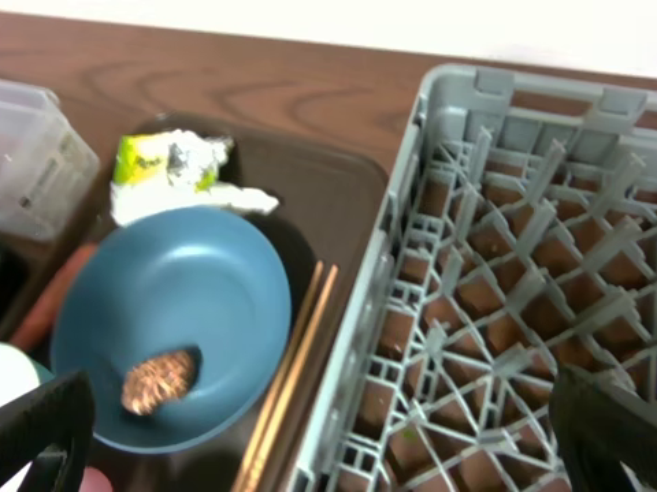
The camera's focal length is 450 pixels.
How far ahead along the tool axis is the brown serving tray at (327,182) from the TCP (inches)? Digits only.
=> 14.2
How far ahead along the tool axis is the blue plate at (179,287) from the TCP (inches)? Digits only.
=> 11.4
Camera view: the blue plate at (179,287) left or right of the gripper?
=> left
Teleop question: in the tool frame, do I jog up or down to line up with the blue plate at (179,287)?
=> down
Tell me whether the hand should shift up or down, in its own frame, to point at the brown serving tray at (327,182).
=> down
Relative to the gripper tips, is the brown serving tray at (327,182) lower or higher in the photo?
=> higher
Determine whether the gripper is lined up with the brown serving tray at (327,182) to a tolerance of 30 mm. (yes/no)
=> no
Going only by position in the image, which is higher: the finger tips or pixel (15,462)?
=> the finger tips
